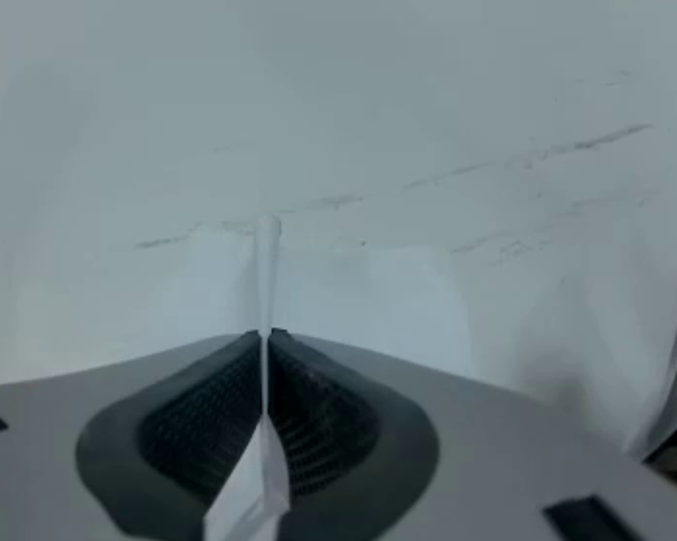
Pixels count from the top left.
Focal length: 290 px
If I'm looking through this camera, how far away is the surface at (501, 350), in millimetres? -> 473 millimetres.
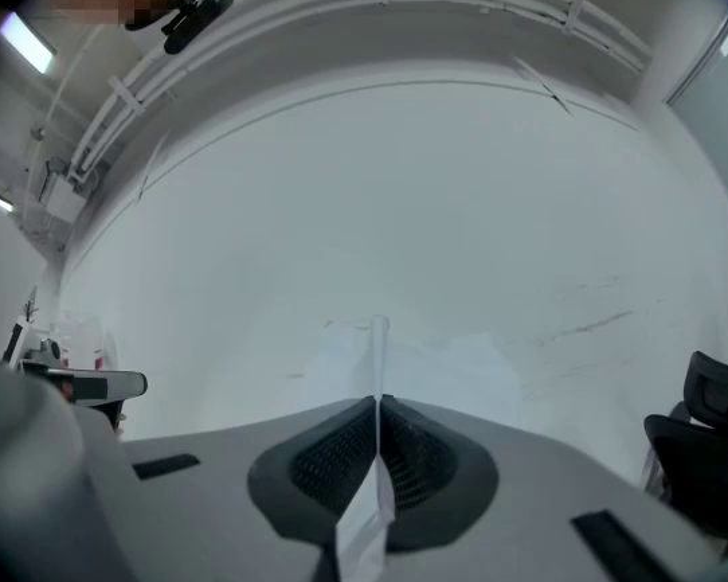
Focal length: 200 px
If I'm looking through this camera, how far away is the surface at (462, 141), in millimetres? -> 518 millimetres.
